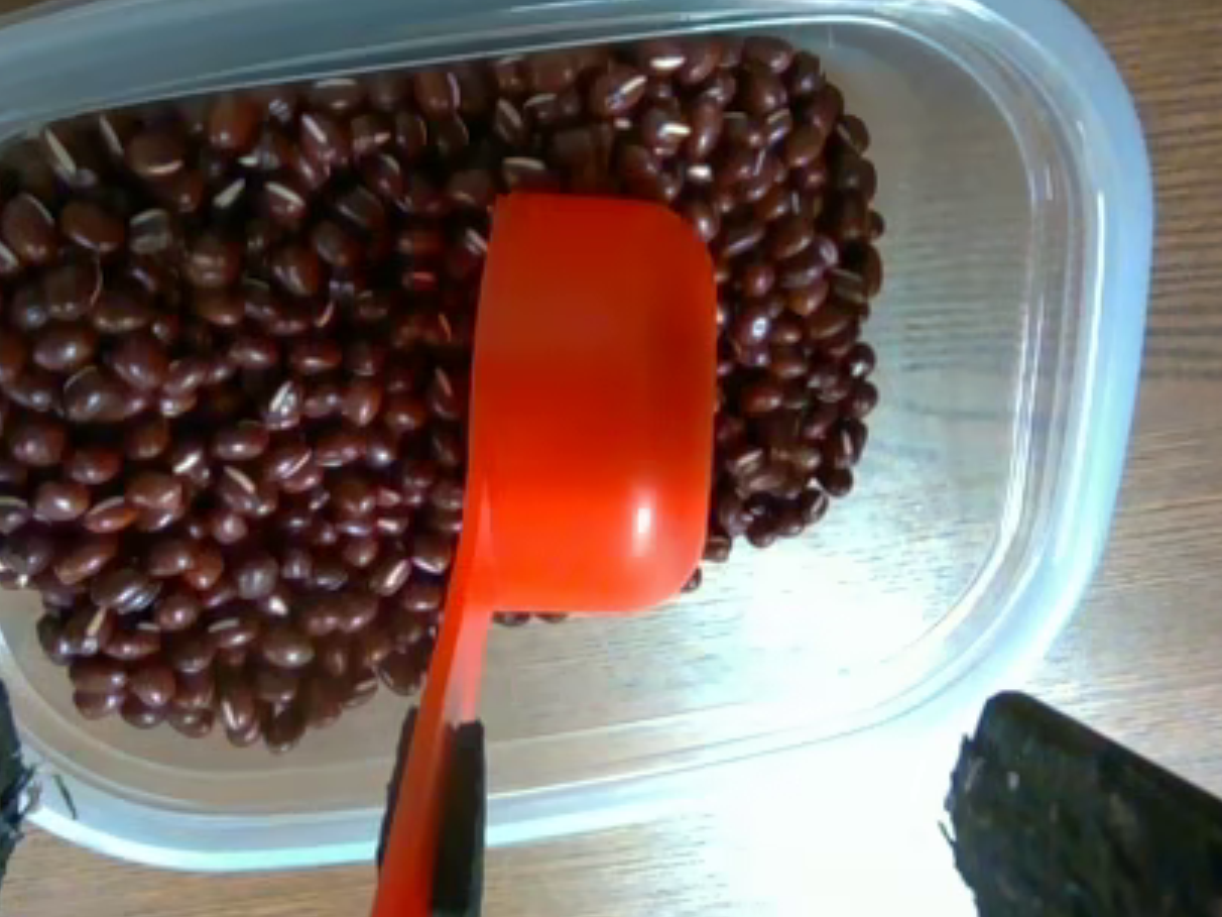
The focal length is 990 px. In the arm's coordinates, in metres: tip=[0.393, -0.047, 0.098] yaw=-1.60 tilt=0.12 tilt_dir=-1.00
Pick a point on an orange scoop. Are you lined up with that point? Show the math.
Orange scoop: at (588, 391)
Spot straight below the gripper: (477, 556)
Gap right in the picture: about 0.013 m
Gap up in the picture: about 0.021 m
Picture right, in the arm's axes = (cos(yaw), sin(yaw)) = (cos(-1.60), sin(-1.60)) = (-0.029, -1.000)
Picture up, in the arm's axes = (-sin(yaw), cos(yaw)) = (1.000, -0.029)
Move = gap right * picture right + gap up * picture up = 0.013 * (-0.029, -1.000) + 0.021 * (1.000, -0.029) = (0.021, -0.014) m
New position = tip + move = (0.393, -0.047) + (0.021, -0.014) = (0.414, -0.061) m
Distance to move = sqrt(0.021^2 + (-0.014)^2) = 0.025 m
Lined up (within 0.02 m)? 0.025 >= 0.02, so no
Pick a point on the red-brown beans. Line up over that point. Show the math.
Red-brown beans: at (182, 346)
Spot straight below the gripper: (477, 556)
Gap right in the picture: about -0.037 m
Gap up in the picture: about 0.025 m
Picture right, in the arm's axes = (cos(yaw), sin(yaw)) = (cos(-1.60), sin(-1.60)) = (-0.029, -1.000)
Picture up, in the arm's axes = (-sin(yaw), cos(yaw)) = (1.000, -0.029)
Move = gap right * picture right + gap up * picture up = -0.037 * (-0.029, -1.000) + 0.025 * (1.000, -0.029) = (0.026, 0.036) m
New position = tip + move = (0.393, -0.047) + (0.026, 0.036) = (0.419, -0.011) m
Distance to move = sqrt(0.026^2 + 0.036^2) = 0.044 m
Lined up to begin with (within 0.02 m)? 0.044 >= 0.02, so no
